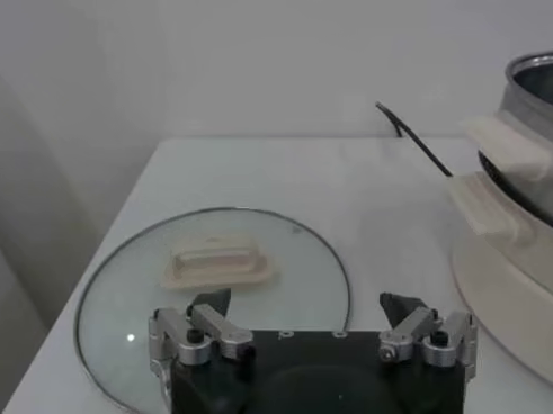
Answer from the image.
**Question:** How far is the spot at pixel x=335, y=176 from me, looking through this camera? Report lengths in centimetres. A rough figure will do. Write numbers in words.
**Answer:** Fifty-eight centimetres.

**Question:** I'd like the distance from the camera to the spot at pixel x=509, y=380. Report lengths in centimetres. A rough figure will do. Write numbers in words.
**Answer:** Thirty-two centimetres.

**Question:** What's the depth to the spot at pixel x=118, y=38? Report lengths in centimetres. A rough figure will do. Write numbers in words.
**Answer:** Fifty-nine centimetres.

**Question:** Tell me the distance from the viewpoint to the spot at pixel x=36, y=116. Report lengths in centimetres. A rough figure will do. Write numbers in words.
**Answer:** Sixty-six centimetres.

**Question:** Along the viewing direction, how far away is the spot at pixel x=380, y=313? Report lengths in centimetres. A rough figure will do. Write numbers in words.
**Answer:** Thirty-eight centimetres.

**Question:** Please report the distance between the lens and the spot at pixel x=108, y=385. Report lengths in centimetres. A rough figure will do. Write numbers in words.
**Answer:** Thirty-two centimetres.

